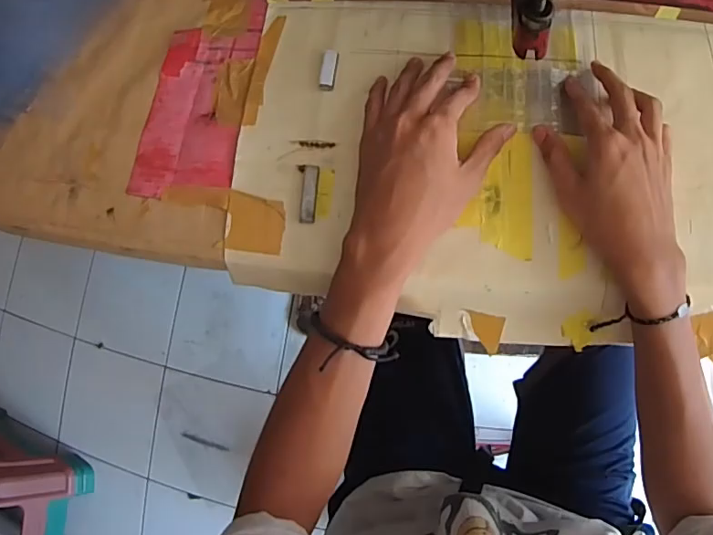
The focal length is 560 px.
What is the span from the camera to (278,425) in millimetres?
402

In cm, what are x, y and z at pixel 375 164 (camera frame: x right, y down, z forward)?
(1.3, -7.1, 38.6)

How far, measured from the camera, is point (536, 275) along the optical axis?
0.392m

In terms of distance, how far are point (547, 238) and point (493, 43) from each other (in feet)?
0.571

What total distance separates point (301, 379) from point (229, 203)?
0.144m

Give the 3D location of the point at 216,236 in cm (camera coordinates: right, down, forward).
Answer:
(-10.9, -2.2, 42.7)

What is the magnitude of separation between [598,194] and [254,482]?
328mm

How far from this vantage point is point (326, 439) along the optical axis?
0.396m

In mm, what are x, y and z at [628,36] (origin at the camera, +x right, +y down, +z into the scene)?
(233, -193, 411)

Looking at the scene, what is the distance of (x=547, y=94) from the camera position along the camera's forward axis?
41.3cm

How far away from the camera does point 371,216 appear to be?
1.232 ft

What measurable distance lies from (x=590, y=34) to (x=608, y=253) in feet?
0.665

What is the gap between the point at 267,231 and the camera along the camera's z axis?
42.0 cm

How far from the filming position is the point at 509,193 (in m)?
0.402

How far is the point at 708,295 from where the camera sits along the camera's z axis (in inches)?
14.59

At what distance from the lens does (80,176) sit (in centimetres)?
45.4
